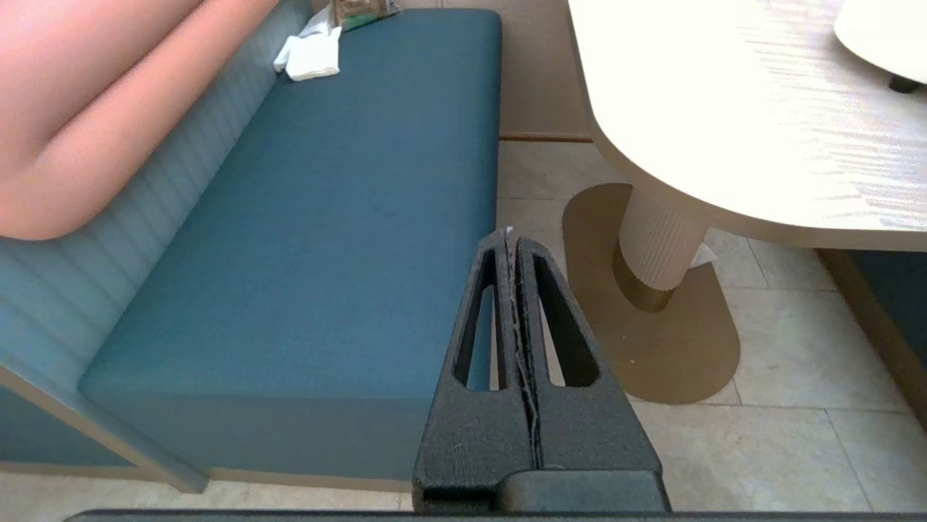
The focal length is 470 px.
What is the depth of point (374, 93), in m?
1.020
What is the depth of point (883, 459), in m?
0.892
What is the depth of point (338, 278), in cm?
68.9
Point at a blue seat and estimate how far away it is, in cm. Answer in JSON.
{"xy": [265, 365], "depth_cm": 60.3}
